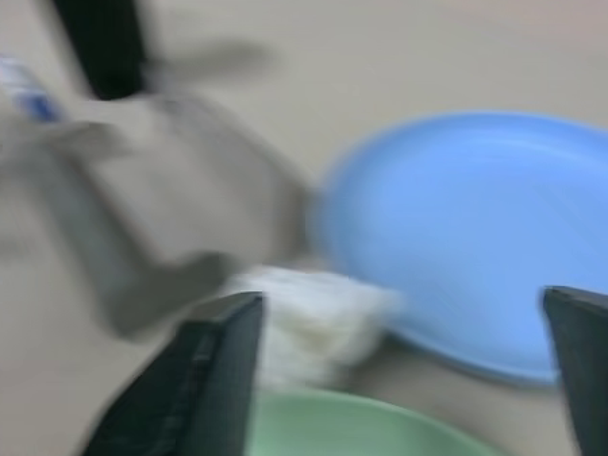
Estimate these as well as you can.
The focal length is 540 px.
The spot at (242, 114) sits 362 mm from the camera.
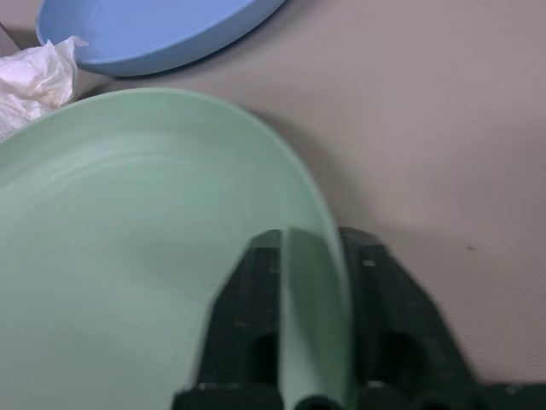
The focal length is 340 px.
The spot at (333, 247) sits 86 mm from the camera.
